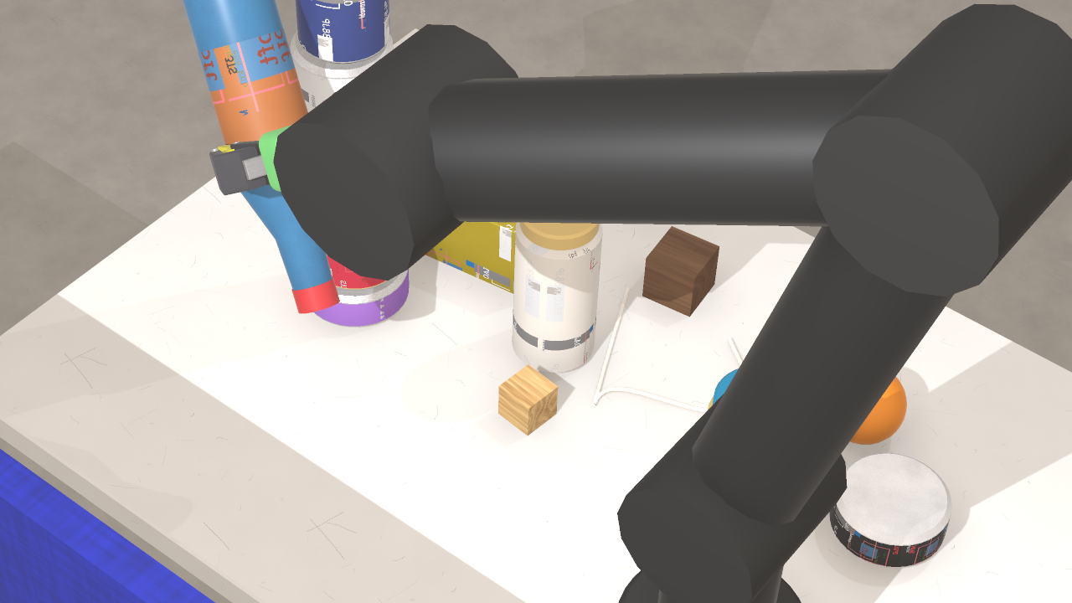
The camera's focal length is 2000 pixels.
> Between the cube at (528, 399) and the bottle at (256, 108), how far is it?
approx 32 centimetres
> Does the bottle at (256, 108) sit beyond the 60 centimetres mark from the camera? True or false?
True
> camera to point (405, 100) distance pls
It's about 107 centimetres away.
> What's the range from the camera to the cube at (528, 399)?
Roughly 150 centimetres from the viewpoint.
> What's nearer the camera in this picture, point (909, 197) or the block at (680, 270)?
Should be point (909, 197).
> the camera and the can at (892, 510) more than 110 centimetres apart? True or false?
True
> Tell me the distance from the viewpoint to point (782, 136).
The depth is 98 centimetres.
